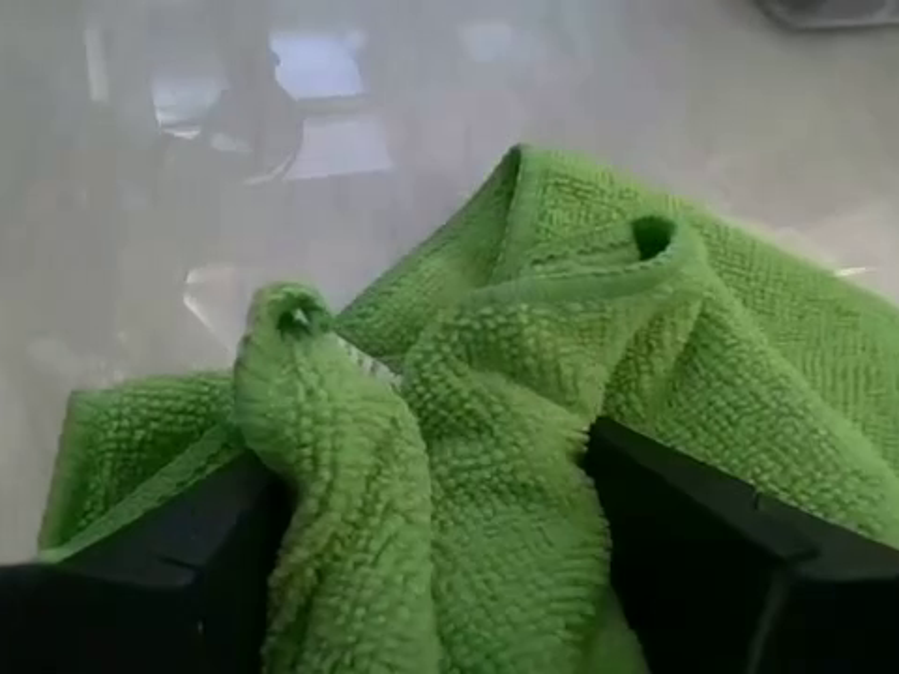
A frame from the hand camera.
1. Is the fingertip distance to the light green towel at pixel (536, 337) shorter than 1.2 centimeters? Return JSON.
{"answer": false}
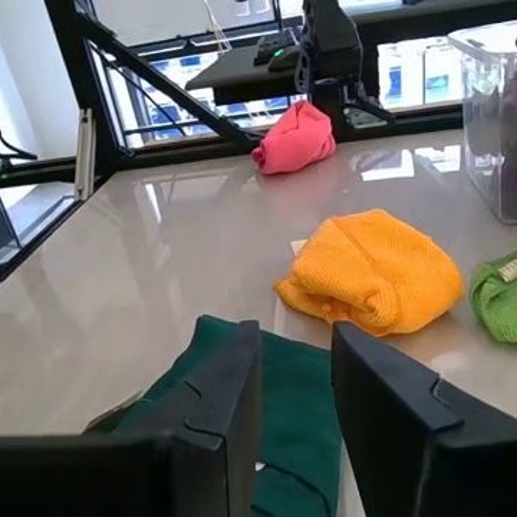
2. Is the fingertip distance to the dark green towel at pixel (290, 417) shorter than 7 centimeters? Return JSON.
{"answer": false}
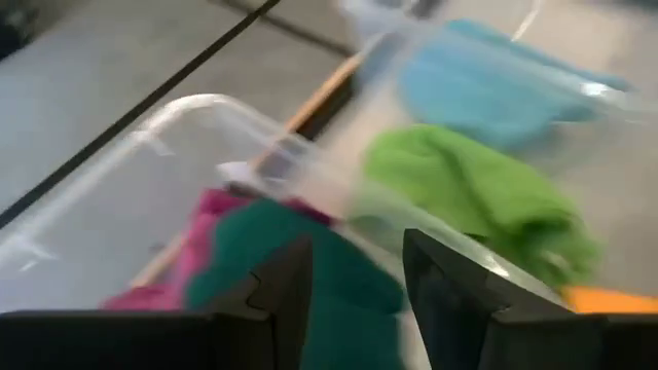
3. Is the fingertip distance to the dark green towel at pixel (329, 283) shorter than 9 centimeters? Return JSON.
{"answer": true}
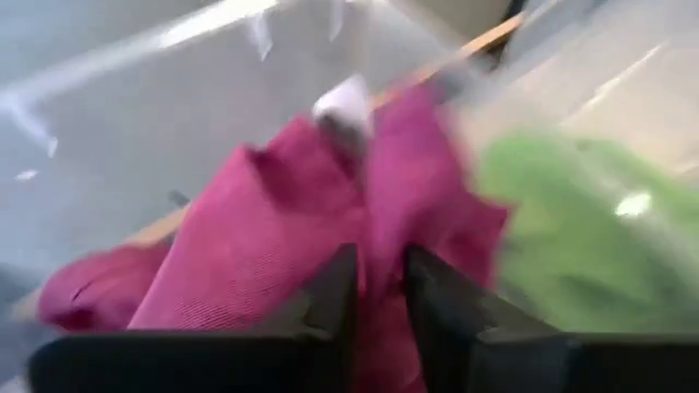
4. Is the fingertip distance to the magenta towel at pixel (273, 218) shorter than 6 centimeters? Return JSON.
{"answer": true}
